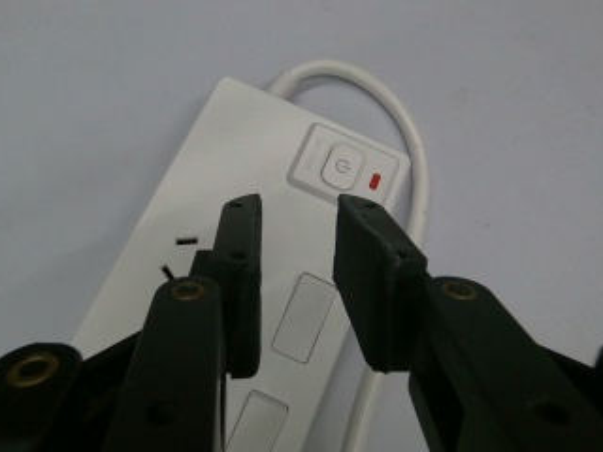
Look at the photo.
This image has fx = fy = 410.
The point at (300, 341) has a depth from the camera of 0.143 meters.
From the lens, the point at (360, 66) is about 0.201 meters away.
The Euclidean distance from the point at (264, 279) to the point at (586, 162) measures 0.168 meters.
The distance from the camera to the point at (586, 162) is 0.205 meters.
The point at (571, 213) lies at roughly 0.197 meters from the camera.
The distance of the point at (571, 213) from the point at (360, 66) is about 0.120 meters.
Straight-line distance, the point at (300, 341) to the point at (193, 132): 0.089 meters.
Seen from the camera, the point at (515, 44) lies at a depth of 0.217 meters.
